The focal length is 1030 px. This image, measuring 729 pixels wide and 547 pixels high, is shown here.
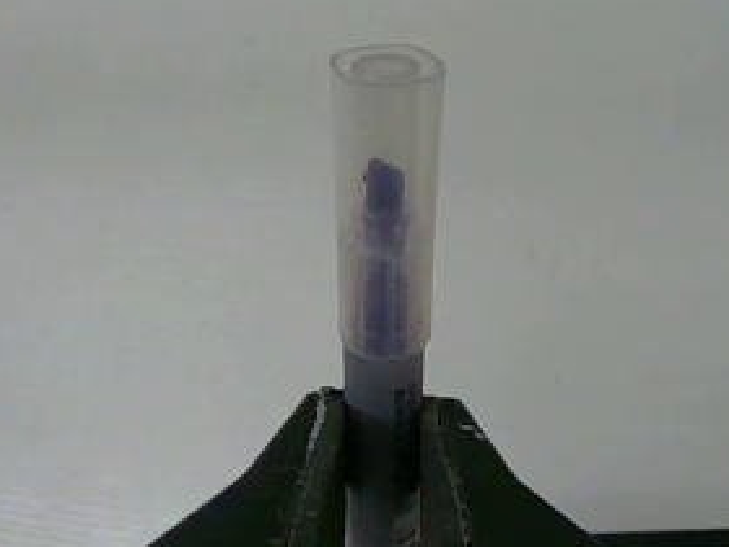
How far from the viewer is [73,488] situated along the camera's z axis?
0.410 metres

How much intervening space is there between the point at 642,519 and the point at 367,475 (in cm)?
25.1

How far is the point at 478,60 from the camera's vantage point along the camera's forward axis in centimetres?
50.7

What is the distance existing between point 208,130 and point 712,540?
0.349 m

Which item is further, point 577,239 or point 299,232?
point 299,232

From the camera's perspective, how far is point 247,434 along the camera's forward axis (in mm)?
410

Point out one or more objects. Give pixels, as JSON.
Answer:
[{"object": "clear pen", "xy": [385, 203]}]

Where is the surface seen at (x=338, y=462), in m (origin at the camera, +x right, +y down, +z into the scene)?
(-0.003, 0.023, 0.124)

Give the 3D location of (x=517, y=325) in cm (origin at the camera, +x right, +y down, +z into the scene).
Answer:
(6.3, 2.1, 41.8)

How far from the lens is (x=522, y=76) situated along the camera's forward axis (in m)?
0.496

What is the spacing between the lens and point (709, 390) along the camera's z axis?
1.271ft

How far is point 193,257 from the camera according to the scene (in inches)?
18.39

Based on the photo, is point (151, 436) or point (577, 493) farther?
point (151, 436)

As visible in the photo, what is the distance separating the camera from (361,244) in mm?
129

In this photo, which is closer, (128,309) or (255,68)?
(128,309)

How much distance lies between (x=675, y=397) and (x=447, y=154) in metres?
0.158

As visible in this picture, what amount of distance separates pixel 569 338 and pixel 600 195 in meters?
0.074

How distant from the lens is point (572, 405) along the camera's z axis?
394mm
